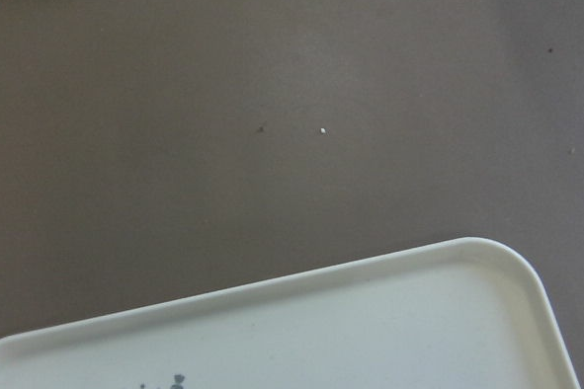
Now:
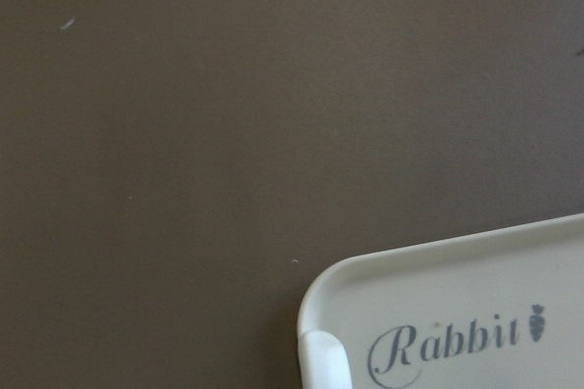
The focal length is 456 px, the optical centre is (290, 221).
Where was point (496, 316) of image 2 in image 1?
[142, 386]
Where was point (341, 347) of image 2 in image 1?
out of view
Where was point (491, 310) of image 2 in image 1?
[138, 380]
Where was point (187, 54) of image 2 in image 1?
out of view
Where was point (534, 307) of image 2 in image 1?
[176, 377]
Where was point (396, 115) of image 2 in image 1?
[89, 199]
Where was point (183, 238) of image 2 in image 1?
out of view
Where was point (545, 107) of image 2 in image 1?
[219, 187]
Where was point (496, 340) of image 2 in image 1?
out of view
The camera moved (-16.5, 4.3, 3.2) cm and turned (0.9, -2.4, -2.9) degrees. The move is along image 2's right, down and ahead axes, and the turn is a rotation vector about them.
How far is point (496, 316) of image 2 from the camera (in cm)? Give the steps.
Same point in image 1: (142, 386)
Lens distortion: small
With the camera's turn undone = (142, 386) rotated by (-0.9, 2.4, 2.9) degrees = (154, 385)
Disparity in x = 154 − 496 = -342 px
Pixels from centre = 154 − 290 = -136 px
Depth = (focal length × move right − pixels from centre × move ahead) ÷ disparity = (456 × (-16.5) − (-136) × 3.2) ÷ (-342) = (-7524 − (-435.2)) ÷ (-342) = -7088.8 ÷ (-342) = 20.7 cm
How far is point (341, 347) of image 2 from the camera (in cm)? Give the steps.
Same point in image 1: out of view, so can't triangulate
Estimated depth ≈ 18.2 cm
